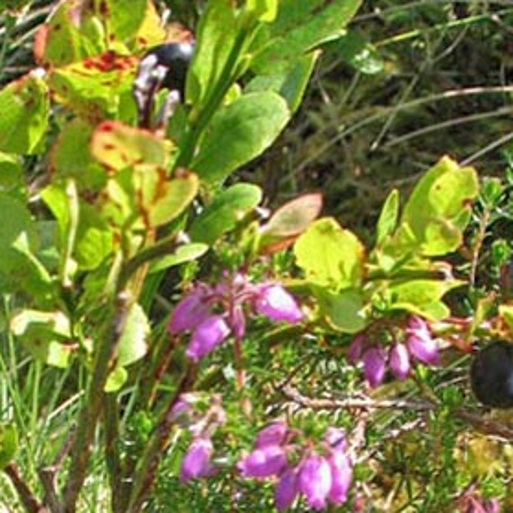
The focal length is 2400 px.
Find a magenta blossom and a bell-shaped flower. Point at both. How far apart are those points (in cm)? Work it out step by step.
Magenta blossom: at (228, 311), depth ~ 26.5 cm
Bell-shaped flower: at (315, 480), depth ~ 26.5 cm
Difference in the image plane ~ 2.1 cm
Depth difference = 26.5 - 26.5 = 0.0 cm
Total distance = sqrt(difference in the image plane**2 + depth difference**2) = sqrt(2.1**2 + 0.0**2) = 2.1 cm
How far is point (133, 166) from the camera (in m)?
0.235
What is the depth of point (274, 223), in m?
0.261
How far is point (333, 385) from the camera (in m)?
0.319
